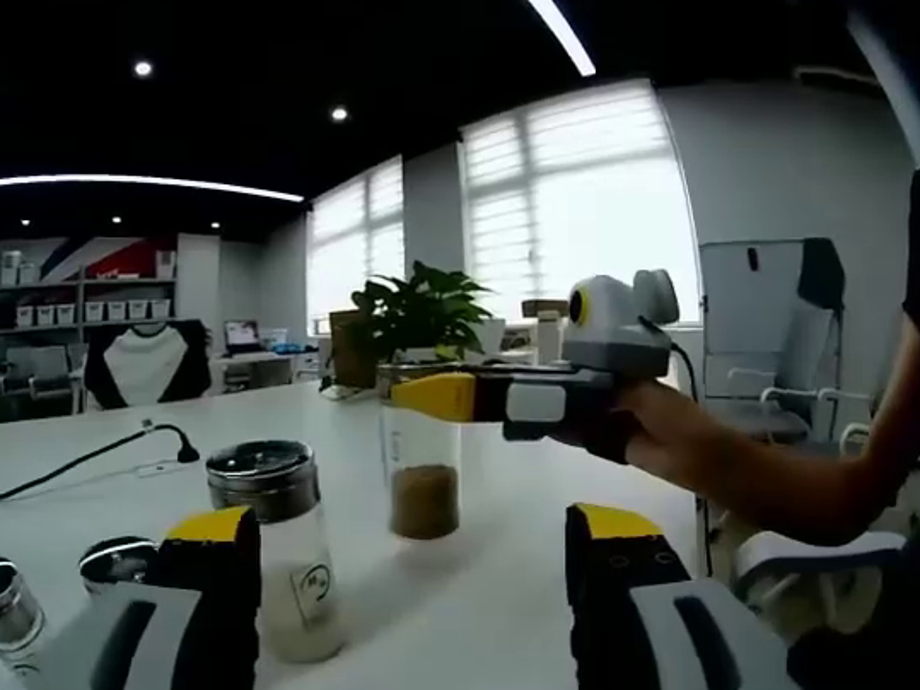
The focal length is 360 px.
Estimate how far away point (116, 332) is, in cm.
89.9
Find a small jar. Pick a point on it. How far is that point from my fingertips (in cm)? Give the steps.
Where the fingertips would meet: pixel (408, 491), depth ≈ 12.4 cm
Small jar: pixel (422, 446), depth ≈ 21.3 cm
Ahead = object depth - fingertip depth = 21.3 - 12.4 = 8.9 cm
Right of the fingertips ≈ 0.7 cm
Down from the fingertips ≈ 0.6 cm
Straight-line distance = sqrt(ahead^2 + right^2 + down^2) = sqrt(8.9^2 + 0.7^2 + 0.6^2) = 8.9 cm
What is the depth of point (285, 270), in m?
4.599
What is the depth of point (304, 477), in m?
0.142
